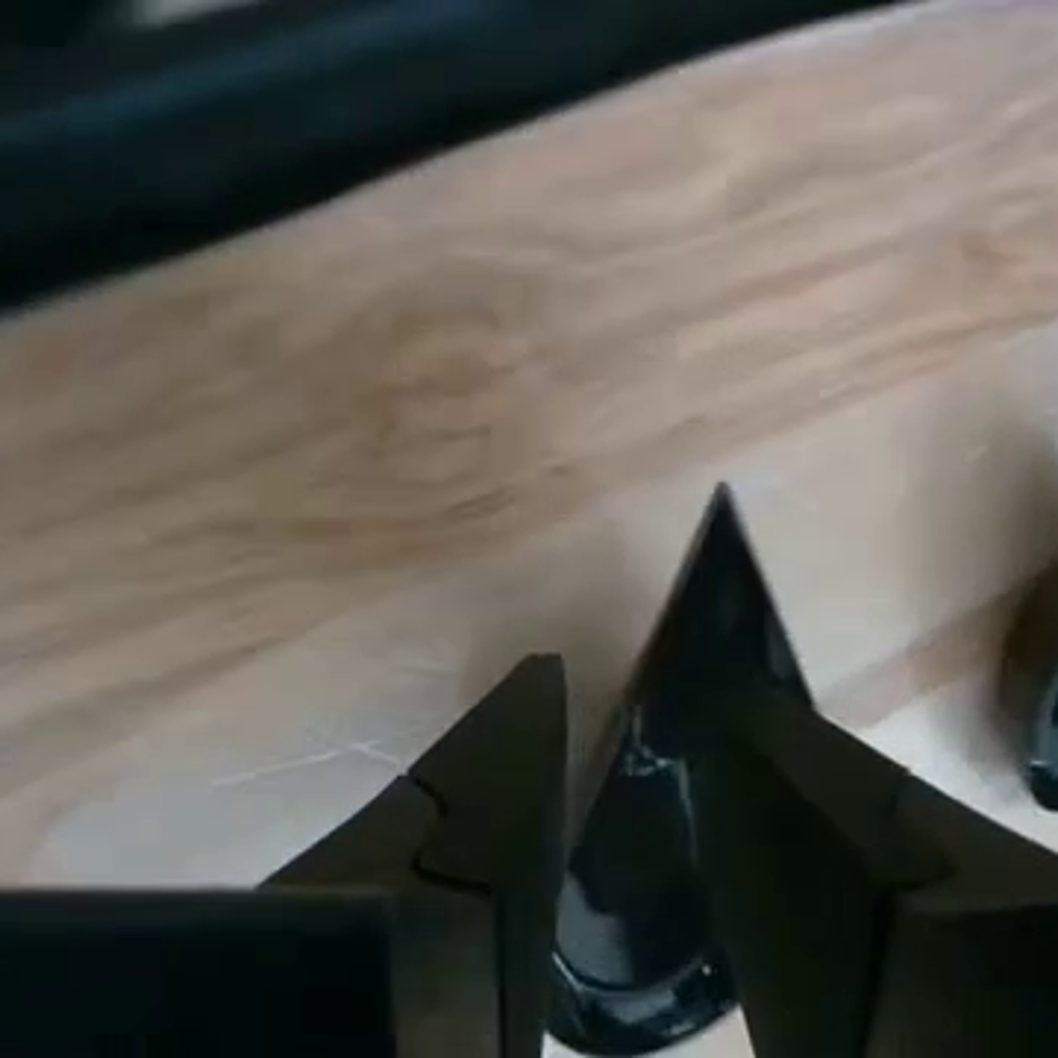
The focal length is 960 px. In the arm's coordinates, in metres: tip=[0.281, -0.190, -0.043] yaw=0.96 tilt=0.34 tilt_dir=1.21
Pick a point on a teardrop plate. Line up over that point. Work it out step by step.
Teardrop plate: at (662, 771)
Where the gripper would land: (581, 654)
Offset right in the image ≈ 0.012 m
Offset up in the image ≈ -0.019 m
Image right, in the arm's axes = (cos(yaw), sin(yaw)) = (cos(0.96), sin(0.96)) = (0.574, 0.819)
Image up, in the arm's axes = (-sin(yaw), cos(yaw)) = (-0.819, 0.574)
Move = offset right × image right + offset up × image up = 0.012 × (0.574, 0.819) + (-0.019) × (-0.819, 0.574) = (0.022, -0.001) m
New position = tip + move = (0.281, -0.190) + (0.022, -0.001) = (0.303, -0.191) m
Length of the move = √(0.022² + (-0.001)²) = 0.022 m
Lined up before the move (within 0.02 m)? 0.022 ≥ 0.02, so no
